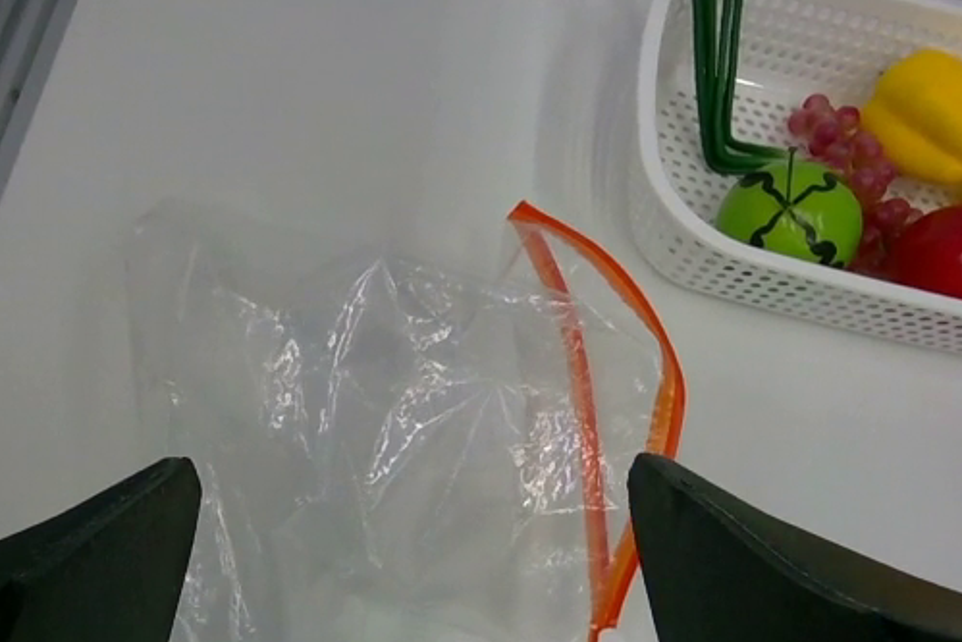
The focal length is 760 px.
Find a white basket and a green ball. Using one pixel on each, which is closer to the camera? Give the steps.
White basket: pixel (824, 31), depth ≈ 53.2 cm
Green ball: pixel (793, 209), depth ≈ 43.7 cm
Comparison: 43.7 < 53.2
Closer to the camera: green ball
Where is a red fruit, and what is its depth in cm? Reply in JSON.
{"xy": [957, 251], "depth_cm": 43.8}
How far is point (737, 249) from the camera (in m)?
0.417
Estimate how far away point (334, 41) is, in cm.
54.6
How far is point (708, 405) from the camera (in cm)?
47.6
